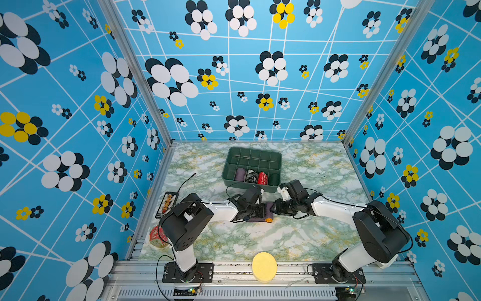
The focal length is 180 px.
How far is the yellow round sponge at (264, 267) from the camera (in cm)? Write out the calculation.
Edge pixels: (251, 267), (277, 267)
Physical size: about 10.1 cm
Size in pixels = 277 - 251 = 26 px
Distance from the camera = focal length * physical size / size in pixels = 180 * 10.1 / 26 = 69.9 cm
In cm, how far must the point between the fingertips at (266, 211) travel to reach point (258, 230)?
9.4
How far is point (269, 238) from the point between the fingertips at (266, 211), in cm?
12.1
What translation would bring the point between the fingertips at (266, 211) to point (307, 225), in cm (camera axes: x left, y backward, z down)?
-19.2, 2.8, 5.5
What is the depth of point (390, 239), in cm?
45.0
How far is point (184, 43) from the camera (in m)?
0.824
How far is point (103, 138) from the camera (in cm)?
71.0
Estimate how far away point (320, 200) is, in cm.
63.8
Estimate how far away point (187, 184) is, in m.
1.023
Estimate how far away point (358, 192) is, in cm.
98.8
